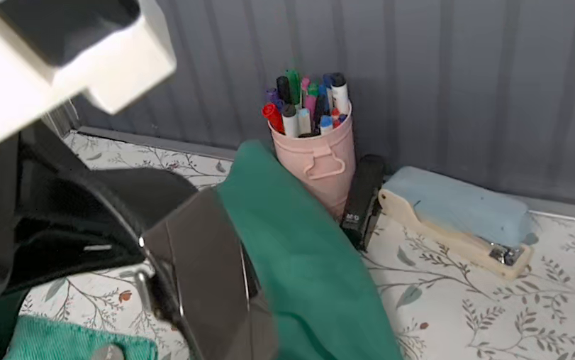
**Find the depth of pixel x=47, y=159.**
About 175 mm.

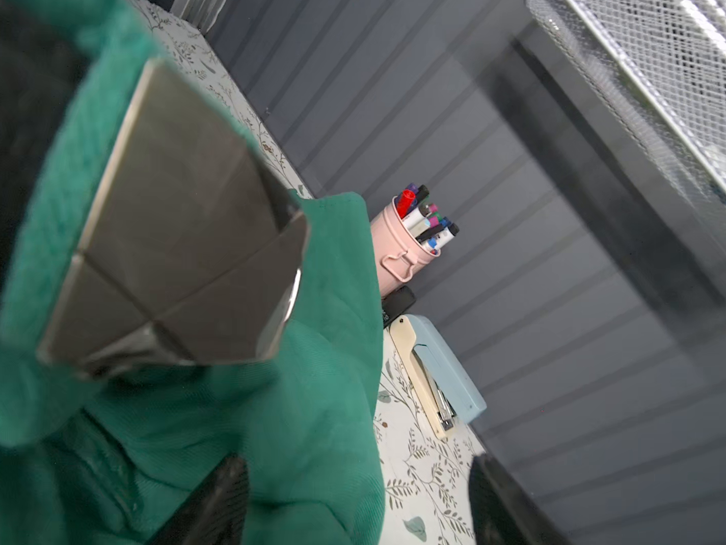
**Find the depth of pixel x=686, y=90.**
About 288 mm.

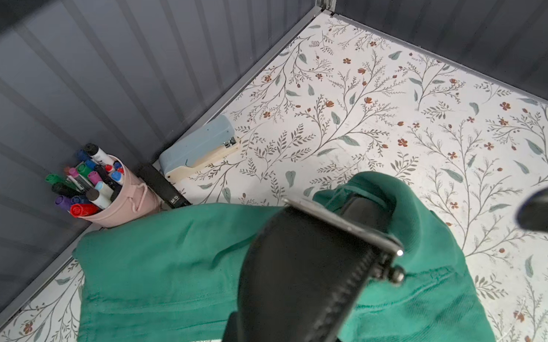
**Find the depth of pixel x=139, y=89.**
About 392 mm.

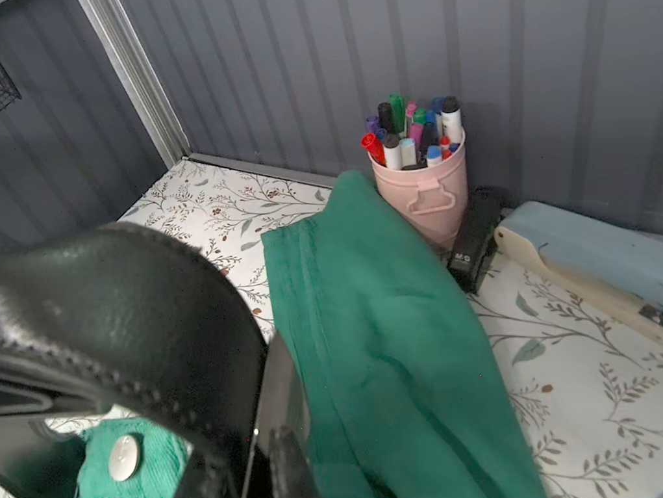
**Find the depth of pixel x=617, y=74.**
About 407 mm.

